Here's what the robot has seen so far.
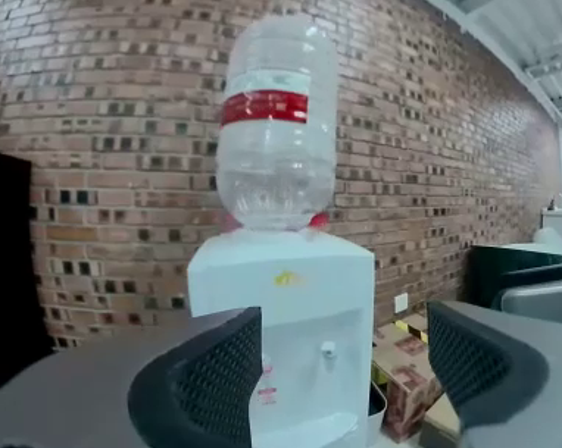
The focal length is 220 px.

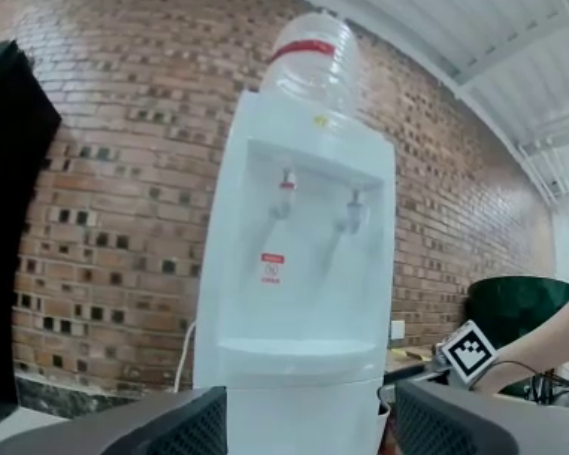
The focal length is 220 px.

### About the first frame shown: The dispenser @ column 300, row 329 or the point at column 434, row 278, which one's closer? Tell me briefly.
Looks like the dispenser @ column 300, row 329.

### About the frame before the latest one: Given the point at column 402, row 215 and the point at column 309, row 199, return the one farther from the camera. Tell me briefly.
The point at column 402, row 215 is deeper.

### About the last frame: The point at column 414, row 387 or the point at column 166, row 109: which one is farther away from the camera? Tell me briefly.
I'd go with the point at column 166, row 109.

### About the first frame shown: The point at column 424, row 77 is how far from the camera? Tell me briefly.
Depth: 94.7 centimetres.

